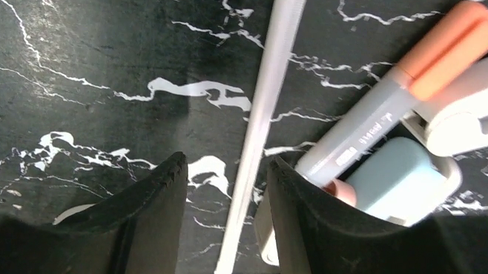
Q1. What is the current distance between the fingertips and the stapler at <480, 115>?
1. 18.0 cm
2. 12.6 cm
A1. 2.

